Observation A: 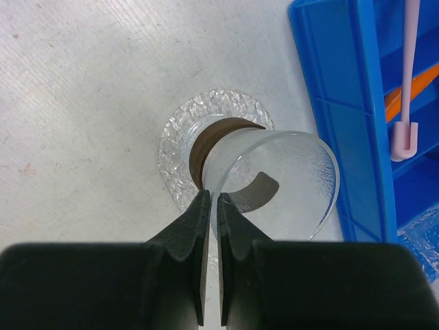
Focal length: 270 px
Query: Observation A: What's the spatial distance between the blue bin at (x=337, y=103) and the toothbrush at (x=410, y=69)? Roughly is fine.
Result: 6 centimetres
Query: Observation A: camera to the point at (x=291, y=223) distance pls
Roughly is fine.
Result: 18 centimetres
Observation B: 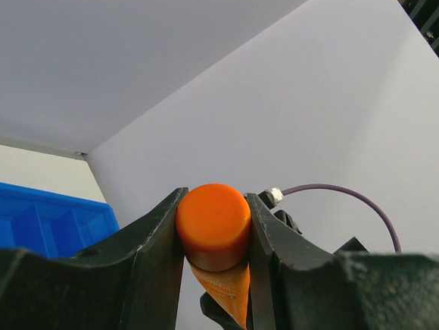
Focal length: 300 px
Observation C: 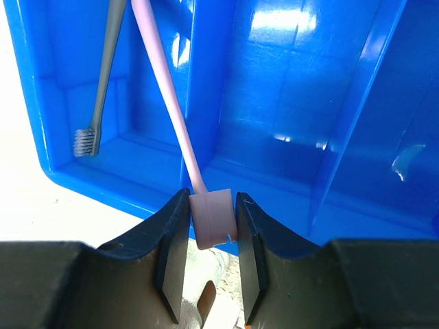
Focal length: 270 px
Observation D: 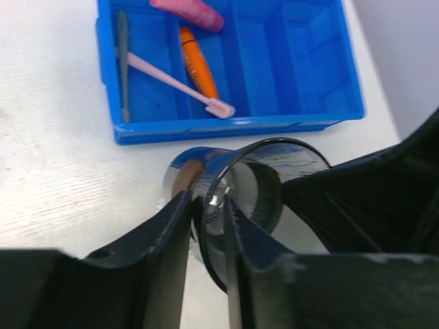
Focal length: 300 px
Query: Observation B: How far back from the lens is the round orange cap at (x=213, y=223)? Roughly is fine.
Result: 11 centimetres
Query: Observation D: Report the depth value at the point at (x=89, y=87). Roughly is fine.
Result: 37 centimetres
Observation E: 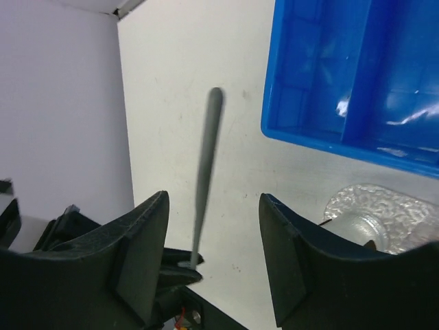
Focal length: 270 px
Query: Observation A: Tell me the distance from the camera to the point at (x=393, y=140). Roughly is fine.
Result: 20 centimetres
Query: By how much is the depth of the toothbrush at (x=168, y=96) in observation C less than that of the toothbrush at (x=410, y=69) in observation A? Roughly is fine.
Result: 6 centimetres
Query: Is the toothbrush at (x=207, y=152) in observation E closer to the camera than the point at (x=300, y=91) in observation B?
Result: Yes
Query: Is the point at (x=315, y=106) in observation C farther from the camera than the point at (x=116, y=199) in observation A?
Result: No
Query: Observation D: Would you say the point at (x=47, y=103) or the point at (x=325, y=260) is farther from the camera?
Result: The point at (x=47, y=103)
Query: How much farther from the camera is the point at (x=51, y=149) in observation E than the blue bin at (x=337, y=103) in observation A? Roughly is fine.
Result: 51 centimetres
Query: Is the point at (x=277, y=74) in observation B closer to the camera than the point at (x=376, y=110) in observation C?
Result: No
